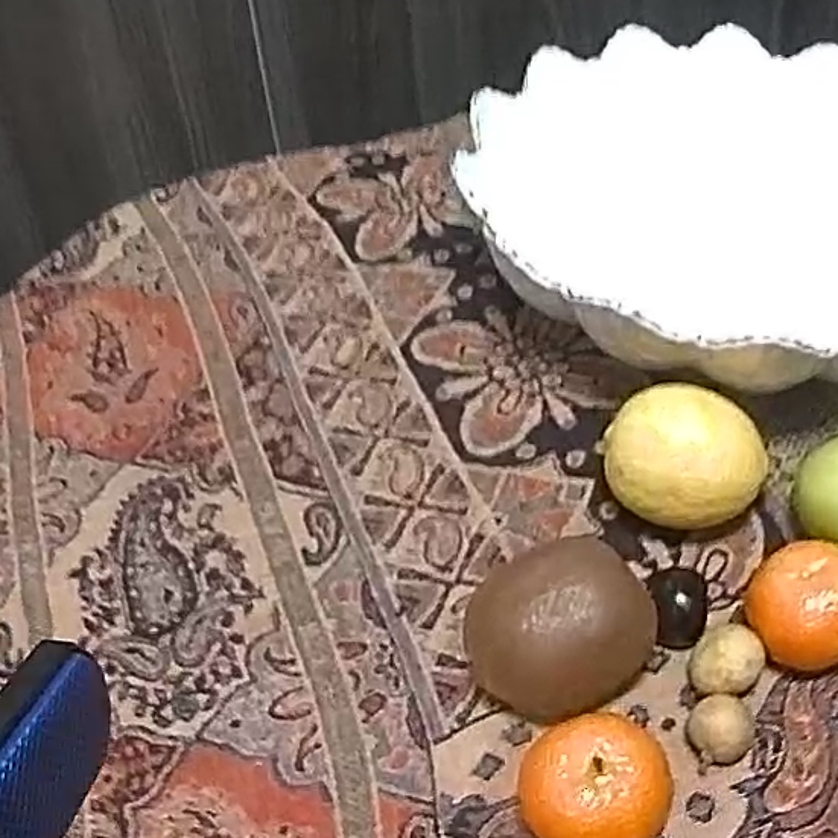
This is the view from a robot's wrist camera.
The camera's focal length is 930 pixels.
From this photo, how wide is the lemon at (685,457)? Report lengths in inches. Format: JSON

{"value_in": 2.5}

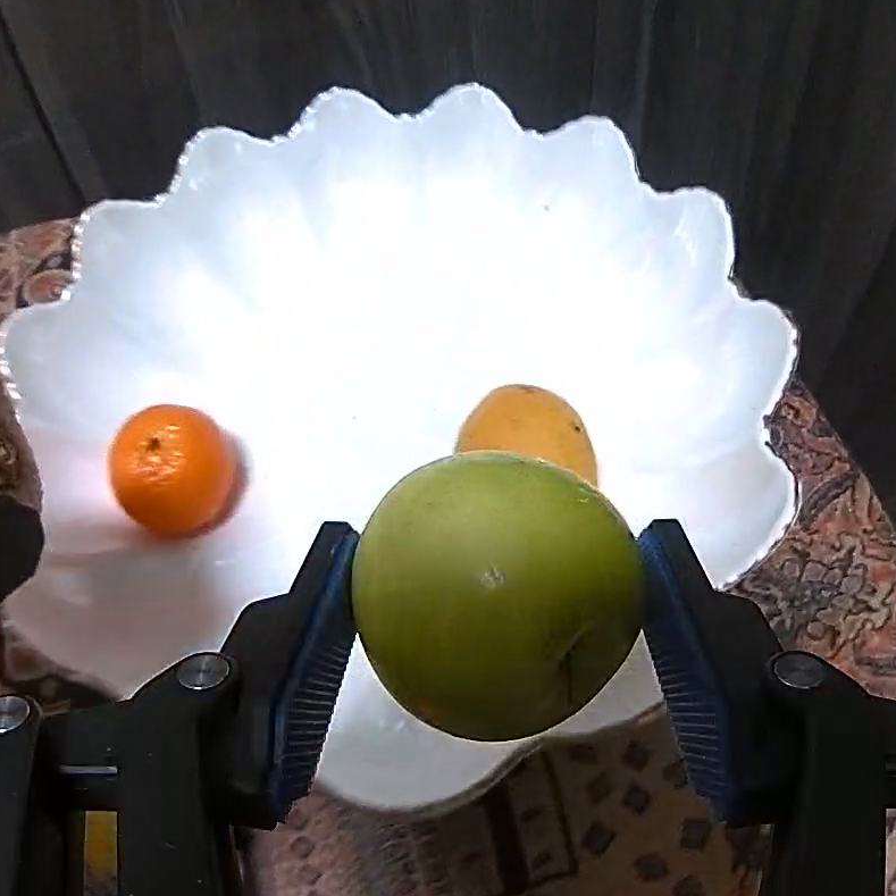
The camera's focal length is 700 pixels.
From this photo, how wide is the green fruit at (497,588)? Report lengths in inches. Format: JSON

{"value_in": 1.7}

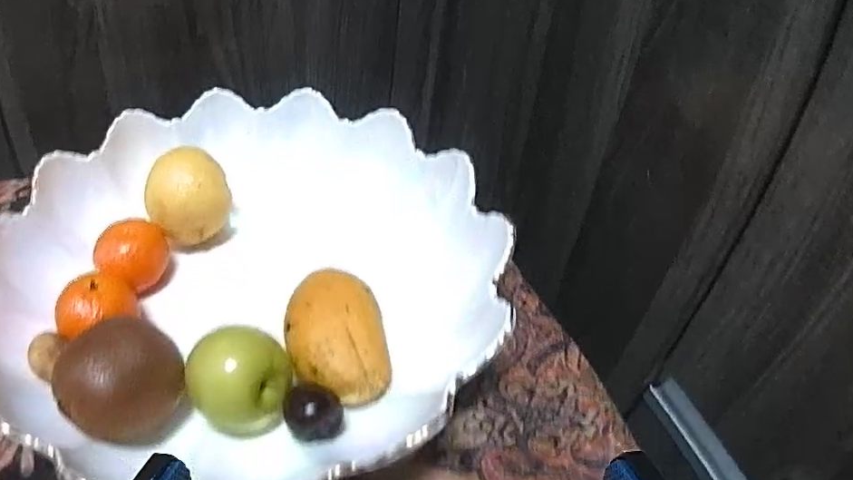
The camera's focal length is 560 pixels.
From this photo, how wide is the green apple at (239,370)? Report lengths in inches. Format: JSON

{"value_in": 1.8}

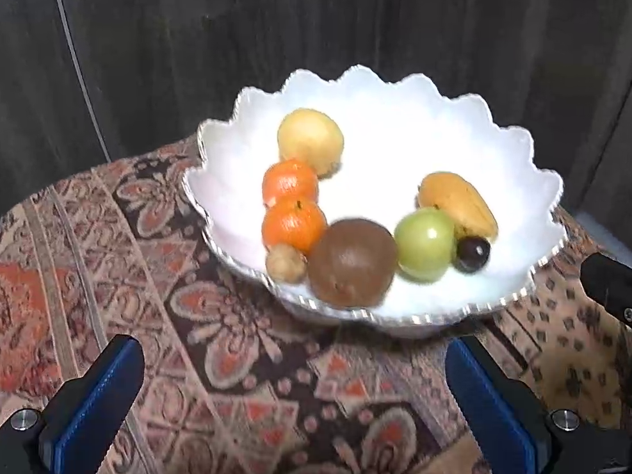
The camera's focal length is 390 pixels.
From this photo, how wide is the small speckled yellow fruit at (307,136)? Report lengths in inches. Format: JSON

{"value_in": 2.3}

